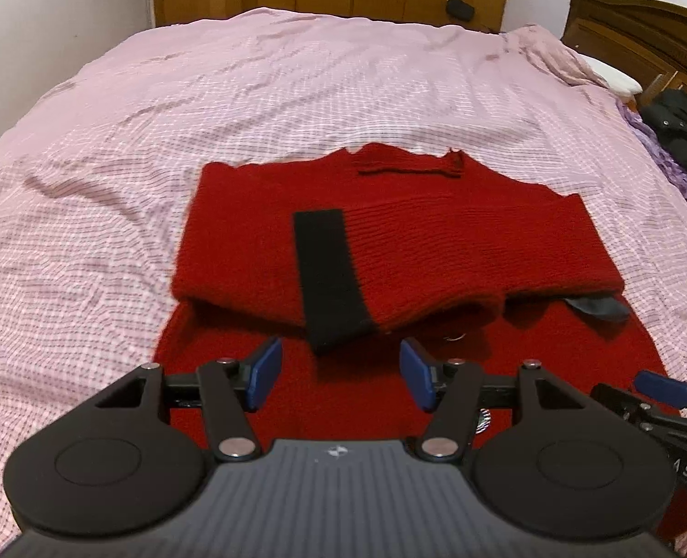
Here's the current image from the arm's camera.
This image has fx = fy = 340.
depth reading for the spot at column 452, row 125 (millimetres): 425
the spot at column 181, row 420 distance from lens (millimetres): 178
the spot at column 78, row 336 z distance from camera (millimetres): 211
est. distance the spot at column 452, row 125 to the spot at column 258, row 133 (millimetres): 263
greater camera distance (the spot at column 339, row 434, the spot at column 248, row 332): spot at column 248, row 332
